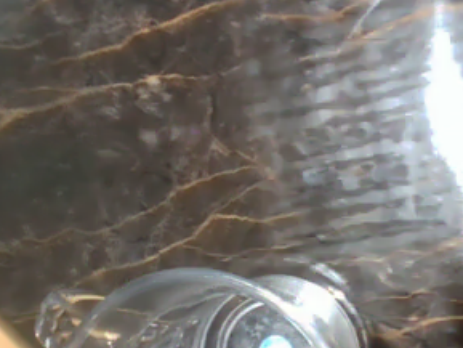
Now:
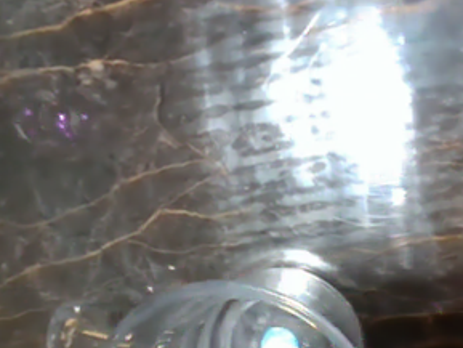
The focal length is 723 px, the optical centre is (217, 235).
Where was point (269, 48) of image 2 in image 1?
[315, 55]
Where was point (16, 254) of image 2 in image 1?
[84, 259]
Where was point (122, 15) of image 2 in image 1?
[176, 31]
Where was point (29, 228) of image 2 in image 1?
[95, 235]
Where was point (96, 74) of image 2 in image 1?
[153, 88]
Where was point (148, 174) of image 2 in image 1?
[201, 181]
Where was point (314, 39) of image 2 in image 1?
[359, 43]
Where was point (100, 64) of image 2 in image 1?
[156, 79]
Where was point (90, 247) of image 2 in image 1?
[149, 252]
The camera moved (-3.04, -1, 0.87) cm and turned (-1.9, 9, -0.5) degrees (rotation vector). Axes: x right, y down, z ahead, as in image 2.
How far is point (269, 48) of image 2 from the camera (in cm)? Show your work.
Same point in image 1: (315, 55)
Lens distortion: small
Corrected for the turn = (315, 55) rotated by (1.9, -9, 0.5) degrees = (203, 31)
Parallax in x = 203 - 269 = -66 px
Pixels from centre = 203 - 217 = -14 px
Depth = (focal length * move right - pixels from centre * move ahead) / parallax = (723 * (-3.04) - (-14) * 0.87) / (-66) = (-2197.92 - (-12.18)) / (-66) = -2185.74 / (-66) = 33.1 cm
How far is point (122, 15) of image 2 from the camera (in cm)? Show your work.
Same point in image 1: (176, 31)
Lens distortion: small
Corrected for the turn = (176, 31) rotated by (1.9, -9, 0.5) degrees = (61, -1)
Parallax in x = 61 - 122 = -61 px
Pixels from centre = 61 - 217 = -156 px
Depth = (focal length * move right - pixels from centre * move ahead) / parallax = (723 * (-3.04) - (-156) * 0.87) / (-61) = (-2197.92 - (-135.72)) / (-61) = -2062.2 / (-61) = 33.8 cm
